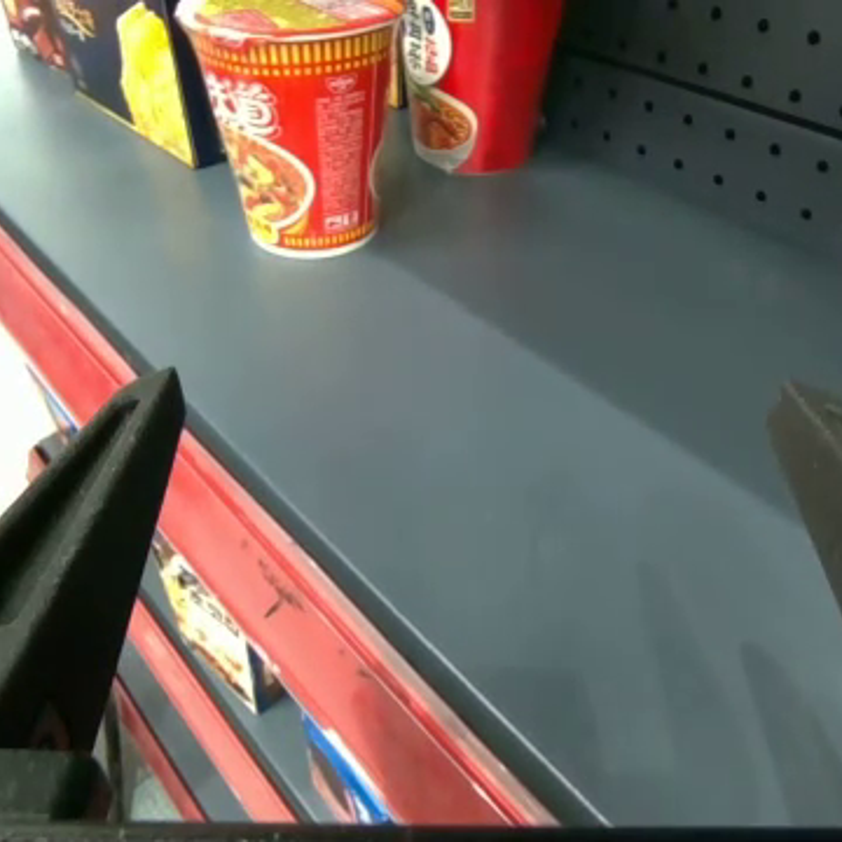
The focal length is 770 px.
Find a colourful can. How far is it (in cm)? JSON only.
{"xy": [480, 45], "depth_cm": 42.7}
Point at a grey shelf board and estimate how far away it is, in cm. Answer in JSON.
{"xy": [485, 389], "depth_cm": 32.4}
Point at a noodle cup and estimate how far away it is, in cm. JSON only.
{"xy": [298, 54], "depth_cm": 33.7}
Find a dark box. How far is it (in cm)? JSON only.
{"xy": [132, 61], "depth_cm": 46.1}
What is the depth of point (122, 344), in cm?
34.5
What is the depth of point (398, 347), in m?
0.34
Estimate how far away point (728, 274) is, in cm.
39.3
